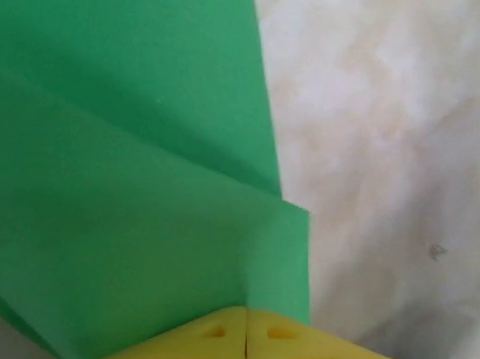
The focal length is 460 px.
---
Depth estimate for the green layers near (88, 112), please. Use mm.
The green layers near (88, 112) sits about 71 millimetres away.
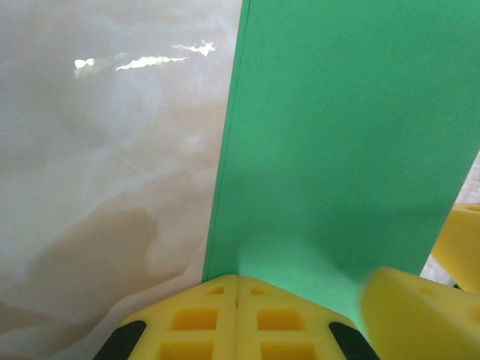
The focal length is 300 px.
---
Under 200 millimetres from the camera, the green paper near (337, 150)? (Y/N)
Y.
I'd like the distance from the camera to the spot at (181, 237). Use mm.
Depth: 74 millimetres.
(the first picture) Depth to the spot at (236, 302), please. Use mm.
The spot at (236, 302) sits about 96 millimetres away.
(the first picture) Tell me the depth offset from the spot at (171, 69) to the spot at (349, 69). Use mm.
About 29 millimetres.
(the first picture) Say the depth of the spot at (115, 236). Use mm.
I'd estimate 76 millimetres.
